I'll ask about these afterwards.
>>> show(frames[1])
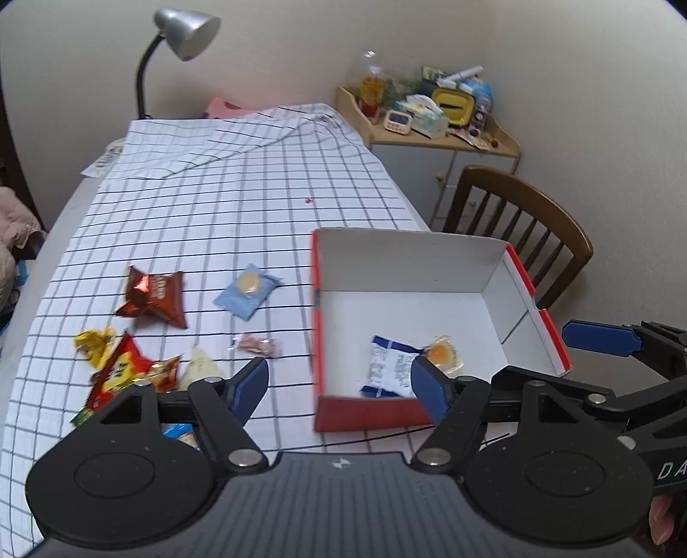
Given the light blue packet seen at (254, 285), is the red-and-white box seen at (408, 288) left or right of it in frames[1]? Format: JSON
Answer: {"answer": "right"}
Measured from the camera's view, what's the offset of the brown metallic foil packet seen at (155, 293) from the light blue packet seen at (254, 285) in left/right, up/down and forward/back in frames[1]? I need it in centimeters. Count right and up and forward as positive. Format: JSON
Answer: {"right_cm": -11.6, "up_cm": -1.0, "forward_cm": -7.0}
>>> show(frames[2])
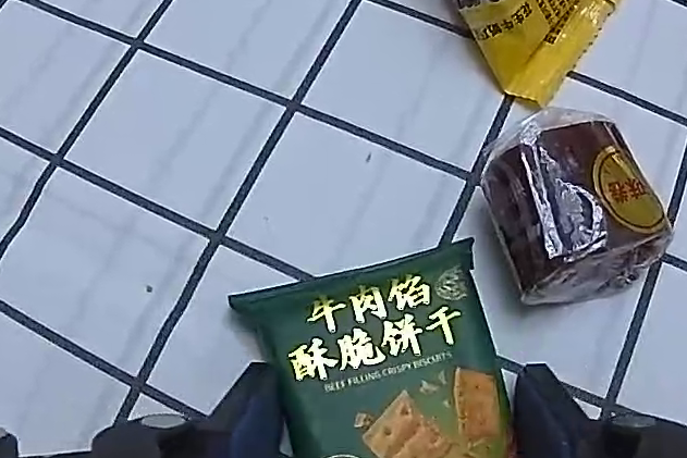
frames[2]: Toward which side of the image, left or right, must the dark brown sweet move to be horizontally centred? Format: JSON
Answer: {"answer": "left"}
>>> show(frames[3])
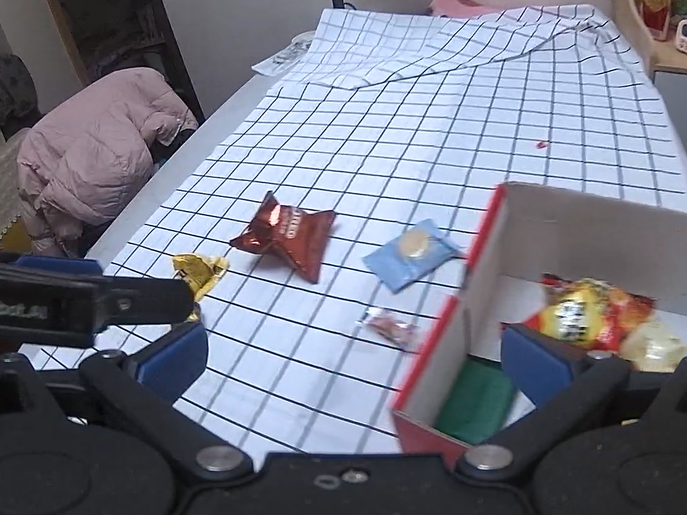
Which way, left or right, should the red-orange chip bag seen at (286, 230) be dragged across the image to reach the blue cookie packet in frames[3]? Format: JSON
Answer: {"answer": "right"}
